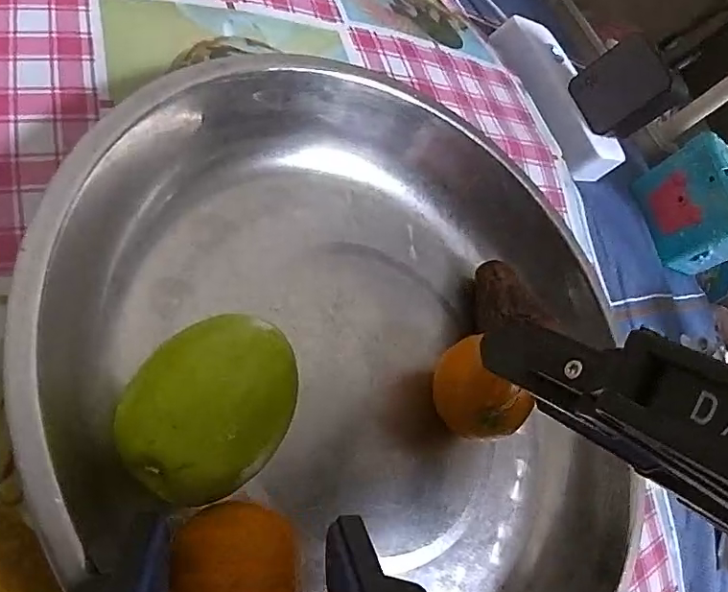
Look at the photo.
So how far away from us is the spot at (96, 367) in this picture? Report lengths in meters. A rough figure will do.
0.14

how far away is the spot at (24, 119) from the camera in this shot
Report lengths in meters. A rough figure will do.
0.16

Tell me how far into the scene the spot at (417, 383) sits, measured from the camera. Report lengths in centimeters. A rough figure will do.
21

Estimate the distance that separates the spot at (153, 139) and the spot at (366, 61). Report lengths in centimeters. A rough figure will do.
14

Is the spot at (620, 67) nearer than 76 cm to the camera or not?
yes

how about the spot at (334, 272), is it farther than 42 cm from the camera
no

